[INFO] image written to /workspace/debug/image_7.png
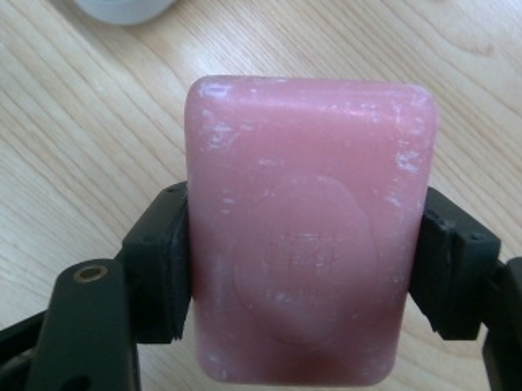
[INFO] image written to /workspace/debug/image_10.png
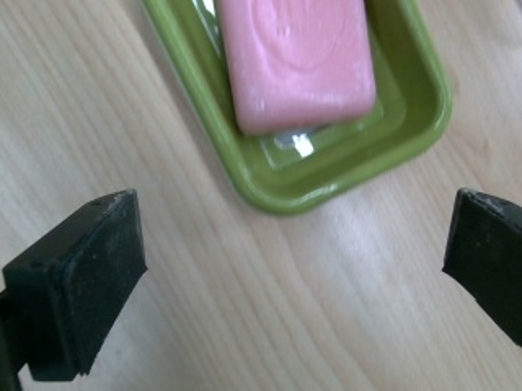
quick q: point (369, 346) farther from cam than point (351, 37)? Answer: yes
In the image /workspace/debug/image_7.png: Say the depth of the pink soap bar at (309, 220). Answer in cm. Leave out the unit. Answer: 7.1
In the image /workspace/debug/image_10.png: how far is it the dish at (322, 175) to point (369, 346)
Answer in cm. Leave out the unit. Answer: 8.9
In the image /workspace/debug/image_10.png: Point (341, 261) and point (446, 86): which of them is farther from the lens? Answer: point (341, 261)
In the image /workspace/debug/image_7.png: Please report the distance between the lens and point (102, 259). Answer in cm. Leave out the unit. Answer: 7.1
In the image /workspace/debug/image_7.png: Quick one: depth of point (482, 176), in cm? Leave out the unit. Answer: 14.6
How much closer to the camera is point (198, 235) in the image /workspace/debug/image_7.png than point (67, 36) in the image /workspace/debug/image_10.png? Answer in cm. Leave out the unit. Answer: 7.6
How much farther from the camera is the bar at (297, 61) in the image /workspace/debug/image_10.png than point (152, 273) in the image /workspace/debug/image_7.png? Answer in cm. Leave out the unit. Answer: 5.4
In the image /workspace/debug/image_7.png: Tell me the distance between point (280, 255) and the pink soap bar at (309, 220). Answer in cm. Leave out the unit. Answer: 1.0
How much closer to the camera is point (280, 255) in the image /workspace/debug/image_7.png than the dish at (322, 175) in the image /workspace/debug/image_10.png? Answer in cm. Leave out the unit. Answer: 5.9
